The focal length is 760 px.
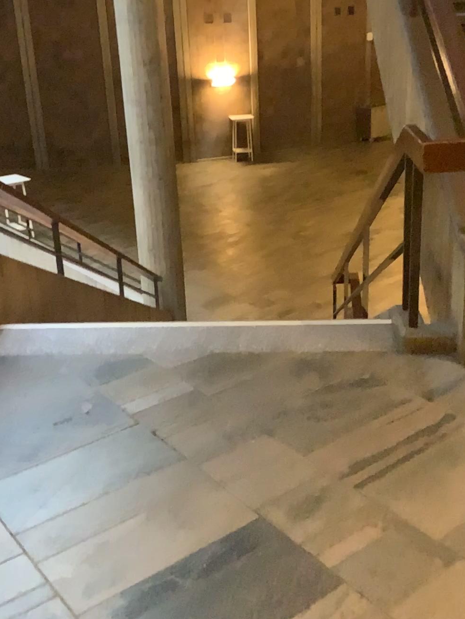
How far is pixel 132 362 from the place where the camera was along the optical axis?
3.31 meters

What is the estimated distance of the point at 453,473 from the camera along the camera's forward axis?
2450 mm

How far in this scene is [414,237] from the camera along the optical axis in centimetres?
316

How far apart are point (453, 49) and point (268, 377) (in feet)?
5.64

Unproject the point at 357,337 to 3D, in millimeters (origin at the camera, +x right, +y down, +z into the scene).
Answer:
(561, 127, 3411)

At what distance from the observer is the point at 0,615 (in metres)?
1.98

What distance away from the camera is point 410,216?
3137 millimetres

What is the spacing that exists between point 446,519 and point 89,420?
1329 millimetres

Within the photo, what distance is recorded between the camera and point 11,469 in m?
2.57

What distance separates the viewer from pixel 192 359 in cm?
331

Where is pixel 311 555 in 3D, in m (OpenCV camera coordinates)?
(0.22, 0.68, 2.14)

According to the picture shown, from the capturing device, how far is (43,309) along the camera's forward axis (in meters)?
4.13

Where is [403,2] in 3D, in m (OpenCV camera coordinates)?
(0.91, -1.64, 3.95)

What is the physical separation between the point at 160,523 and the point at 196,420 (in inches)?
23.5

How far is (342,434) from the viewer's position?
8.86ft
